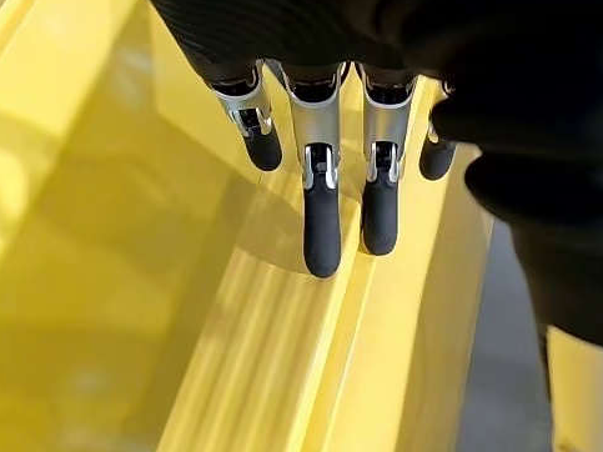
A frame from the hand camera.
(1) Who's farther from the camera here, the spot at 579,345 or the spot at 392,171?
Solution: The spot at 392,171.
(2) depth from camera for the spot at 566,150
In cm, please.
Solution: The spot at 566,150 sits about 4.6 cm away.
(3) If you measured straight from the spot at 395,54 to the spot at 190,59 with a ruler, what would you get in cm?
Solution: Roughly 5.3 cm.
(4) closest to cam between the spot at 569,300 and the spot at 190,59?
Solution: Pretty sure it's the spot at 569,300.
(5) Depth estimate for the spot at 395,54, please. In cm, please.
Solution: Approximately 7.4 cm.
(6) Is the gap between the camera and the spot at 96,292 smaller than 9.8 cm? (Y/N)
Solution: N
